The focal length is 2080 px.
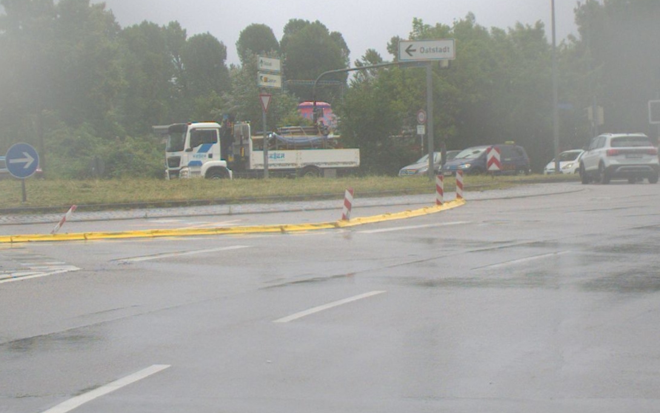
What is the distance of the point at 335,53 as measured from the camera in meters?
45.6

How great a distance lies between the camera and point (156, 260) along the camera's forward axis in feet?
76.6

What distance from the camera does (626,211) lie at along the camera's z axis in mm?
33552

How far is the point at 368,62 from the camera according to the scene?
4567 cm

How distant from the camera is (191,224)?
31239 mm

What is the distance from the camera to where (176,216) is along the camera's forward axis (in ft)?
108

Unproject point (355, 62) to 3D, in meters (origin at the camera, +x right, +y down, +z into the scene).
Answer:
(0.57, -3.16, 45.82)

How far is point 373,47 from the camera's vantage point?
4605cm

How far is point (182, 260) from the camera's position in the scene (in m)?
23.3

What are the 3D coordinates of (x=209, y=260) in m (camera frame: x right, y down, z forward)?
(-1.36, 0.60, 23.36)

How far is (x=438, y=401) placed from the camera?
45.8m
